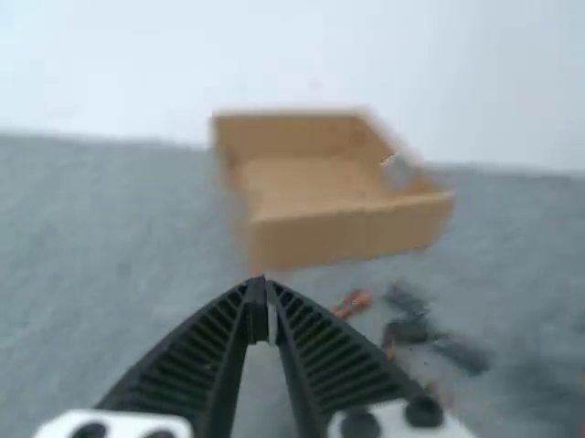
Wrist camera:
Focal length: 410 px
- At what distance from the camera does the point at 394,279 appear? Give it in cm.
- About 37.5 cm
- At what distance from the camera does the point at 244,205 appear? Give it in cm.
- About 32.7 cm
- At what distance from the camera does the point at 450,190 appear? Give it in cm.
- About 51.6 cm
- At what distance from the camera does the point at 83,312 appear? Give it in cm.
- About 30.3 cm
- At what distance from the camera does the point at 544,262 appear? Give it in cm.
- About 42.4 cm
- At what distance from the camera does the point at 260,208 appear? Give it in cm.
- About 42.9 cm
